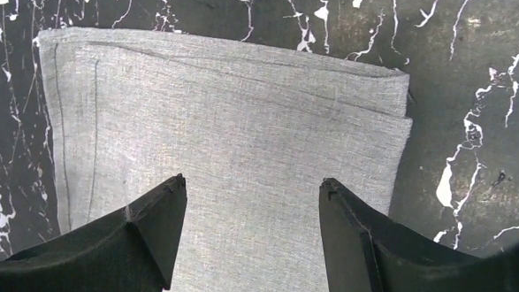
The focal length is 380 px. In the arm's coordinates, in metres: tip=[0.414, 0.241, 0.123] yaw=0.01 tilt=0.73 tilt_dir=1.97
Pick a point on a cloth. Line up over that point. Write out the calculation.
Cloth: pixel (259, 119)
Where the gripper would land: (307, 135)
Gap right in the image ≈ -0.032 m
Gap up in the image ≈ 0.009 m
Image right, in the arm's axes = (cos(yaw), sin(yaw)) = (cos(0.01), sin(0.01)) = (1.000, 0.010)
Image up, in the arm's axes = (-sin(yaw), cos(yaw)) = (-0.010, 1.000)
Move = gap right · image right + gap up · image up = -0.032 · (1.000, 0.010) + 0.009 · (-0.010, 1.000) = (-0.032, 0.009) m
Target = tip + move = (0.414, 0.241) + (-0.032, 0.009) = (0.382, 0.250) m
Distance to move = √((-0.032)² + 0.009²) = 0.033 m
Already lined up (within 0.02 m)? 0.033 ≥ 0.02, so no
